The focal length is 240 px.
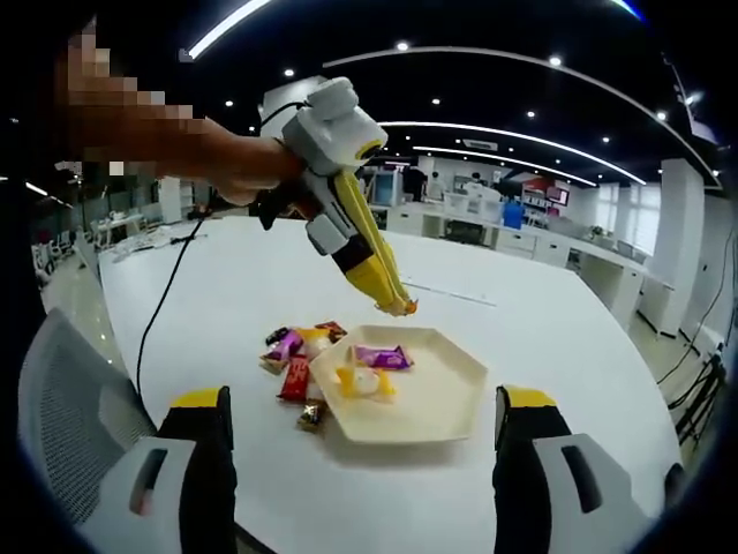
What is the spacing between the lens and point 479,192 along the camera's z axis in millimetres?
2202

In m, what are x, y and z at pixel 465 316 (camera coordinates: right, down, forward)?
(0.207, 0.071, 0.466)

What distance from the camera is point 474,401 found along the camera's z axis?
234 mm

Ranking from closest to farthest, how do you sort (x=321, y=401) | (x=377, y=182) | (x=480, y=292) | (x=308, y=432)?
1. (x=308, y=432)
2. (x=321, y=401)
3. (x=480, y=292)
4. (x=377, y=182)

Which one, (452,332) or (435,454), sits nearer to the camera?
(435,454)

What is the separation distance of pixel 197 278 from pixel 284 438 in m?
0.556

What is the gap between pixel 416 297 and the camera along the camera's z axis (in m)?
0.545

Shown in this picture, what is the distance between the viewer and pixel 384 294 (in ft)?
0.684

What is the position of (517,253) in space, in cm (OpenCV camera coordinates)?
(147.8, -27.6, 201.5)

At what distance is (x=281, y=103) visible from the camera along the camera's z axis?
8.414 feet

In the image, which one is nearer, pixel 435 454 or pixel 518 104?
pixel 435 454

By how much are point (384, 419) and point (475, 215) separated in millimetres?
2510

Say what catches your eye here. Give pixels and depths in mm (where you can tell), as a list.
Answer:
- tray [450,404]: 253 mm
- white counter [577,346]

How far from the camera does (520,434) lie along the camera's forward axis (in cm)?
5.9

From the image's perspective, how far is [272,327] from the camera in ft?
1.309

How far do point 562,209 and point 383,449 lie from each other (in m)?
5.668

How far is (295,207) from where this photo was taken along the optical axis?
0.192 m

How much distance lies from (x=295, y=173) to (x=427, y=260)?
69.1 centimetres
